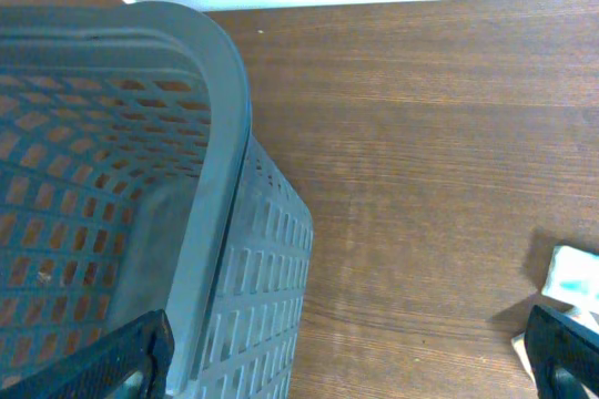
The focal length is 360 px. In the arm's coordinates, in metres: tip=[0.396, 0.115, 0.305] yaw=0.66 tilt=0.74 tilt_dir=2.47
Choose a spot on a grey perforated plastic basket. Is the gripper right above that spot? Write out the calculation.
Grey perforated plastic basket: pixel (154, 217)
Spot straight below the gripper: (411, 303)
Offset right in the picture ≈ -0.315 m
Offset up in the picture ≈ 0.101 m
Picture right, in the arm's axes = (cos(yaw), sin(yaw)) = (cos(0.66), sin(0.66)) = (0.790, 0.613)
Picture up, in the arm's axes = (-sin(yaw), cos(yaw)) = (-0.613, 0.790)
Move = offset right × picture right + offset up × picture up = -0.315 × (0.790, 0.613) + 0.101 × (-0.613, 0.790) = (-0.311, -0.113) m
New position = tip + move = (0.396, 0.115) + (-0.311, -0.113) = (0.085, 0.002) m
Distance to move = √((-0.311)² + (-0.113)²) = 0.331 m
Lined up (within 0.02 m)? 0.331 ≥ 0.02, so no
